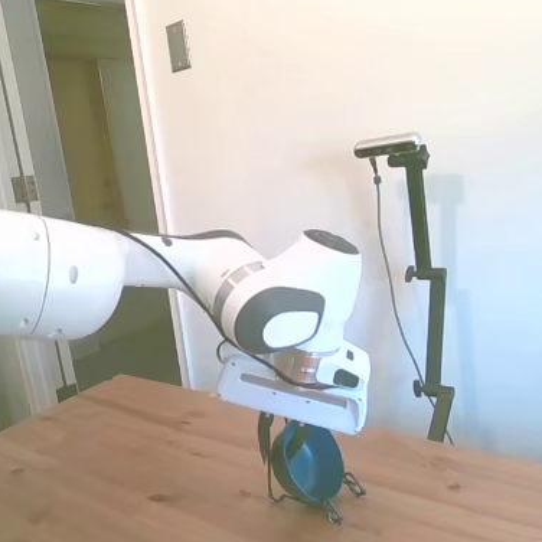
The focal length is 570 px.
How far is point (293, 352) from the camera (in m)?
0.677
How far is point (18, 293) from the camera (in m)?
0.443
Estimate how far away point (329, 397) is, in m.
0.725
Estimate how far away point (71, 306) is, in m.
0.468
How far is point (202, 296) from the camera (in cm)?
65.2
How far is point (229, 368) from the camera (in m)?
0.741
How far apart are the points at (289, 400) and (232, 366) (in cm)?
8.5
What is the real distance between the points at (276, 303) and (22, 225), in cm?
26.4
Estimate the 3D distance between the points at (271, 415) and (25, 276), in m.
0.432
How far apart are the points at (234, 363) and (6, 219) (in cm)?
37.2
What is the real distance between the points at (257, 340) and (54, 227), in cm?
24.5
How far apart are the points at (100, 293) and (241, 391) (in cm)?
32.8
